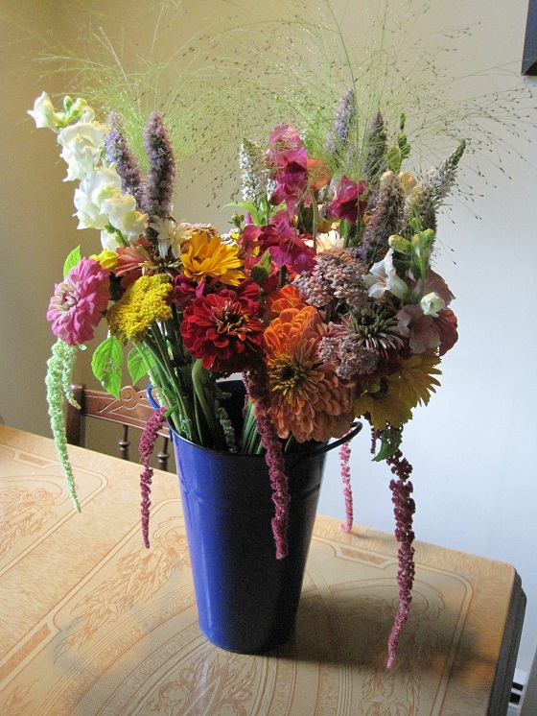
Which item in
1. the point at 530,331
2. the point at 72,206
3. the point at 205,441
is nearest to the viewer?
the point at 205,441

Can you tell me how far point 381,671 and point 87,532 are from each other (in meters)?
0.51

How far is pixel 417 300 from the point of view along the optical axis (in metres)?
0.56

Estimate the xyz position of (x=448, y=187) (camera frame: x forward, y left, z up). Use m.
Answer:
(0.56, -0.17, 0.16)

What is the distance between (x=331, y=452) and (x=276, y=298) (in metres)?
1.17

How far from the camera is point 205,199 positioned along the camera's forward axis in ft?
5.53

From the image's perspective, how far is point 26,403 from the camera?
1894 mm

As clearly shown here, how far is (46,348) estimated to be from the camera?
194 centimetres

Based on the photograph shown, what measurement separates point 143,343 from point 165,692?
0.42m

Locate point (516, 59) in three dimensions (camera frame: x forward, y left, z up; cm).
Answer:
(129, -53, 64)

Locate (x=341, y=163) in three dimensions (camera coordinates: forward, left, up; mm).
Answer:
(599, -73, 192)

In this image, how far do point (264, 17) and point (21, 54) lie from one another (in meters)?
0.66

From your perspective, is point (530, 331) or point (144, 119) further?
point (530, 331)

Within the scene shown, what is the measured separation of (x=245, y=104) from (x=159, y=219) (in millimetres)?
157

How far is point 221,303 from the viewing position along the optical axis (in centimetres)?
56

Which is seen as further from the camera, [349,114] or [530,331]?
[530,331]

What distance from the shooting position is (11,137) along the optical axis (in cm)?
167

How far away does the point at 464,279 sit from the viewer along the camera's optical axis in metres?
1.48

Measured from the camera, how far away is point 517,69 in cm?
129

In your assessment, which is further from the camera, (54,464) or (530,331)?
(530,331)

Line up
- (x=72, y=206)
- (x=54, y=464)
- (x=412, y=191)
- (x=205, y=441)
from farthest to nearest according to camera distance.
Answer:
1. (x=72, y=206)
2. (x=54, y=464)
3. (x=205, y=441)
4. (x=412, y=191)

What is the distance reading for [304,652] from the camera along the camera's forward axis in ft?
2.59

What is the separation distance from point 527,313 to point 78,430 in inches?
43.7
